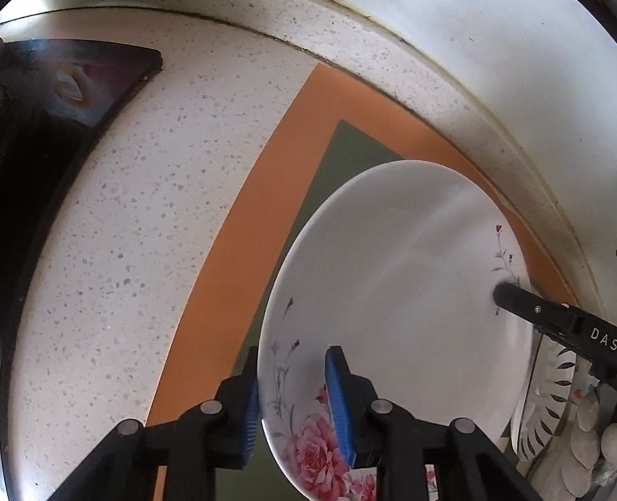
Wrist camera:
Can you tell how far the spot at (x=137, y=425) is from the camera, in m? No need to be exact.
0.06 m
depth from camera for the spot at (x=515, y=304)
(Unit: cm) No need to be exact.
14 cm
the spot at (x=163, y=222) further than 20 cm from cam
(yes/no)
No
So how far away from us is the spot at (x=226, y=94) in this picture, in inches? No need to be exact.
6 in
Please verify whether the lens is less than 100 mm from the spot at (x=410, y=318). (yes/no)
No
